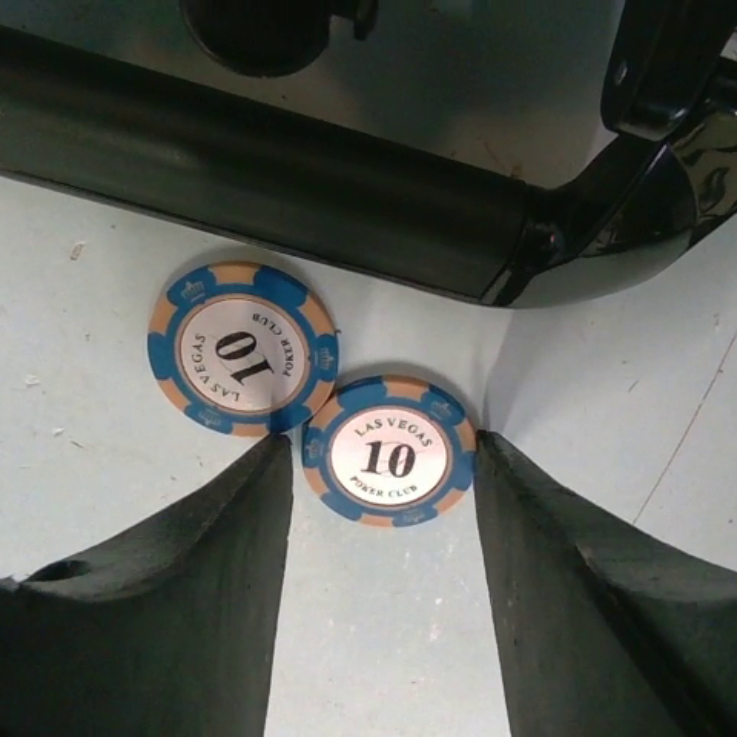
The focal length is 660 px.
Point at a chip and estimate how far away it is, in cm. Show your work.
Pixel: (241, 326)
Edges: (148, 349), (337, 349)
Size in pixels = 337 - 148 = 189 px
Actual size ≈ 4.0 cm
Depth = focal length · actual size / size in pixels = 660 · 4.0 / 189 = 14.0 cm
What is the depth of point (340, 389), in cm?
14.4
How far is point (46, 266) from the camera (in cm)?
13.2
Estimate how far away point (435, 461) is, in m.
0.151
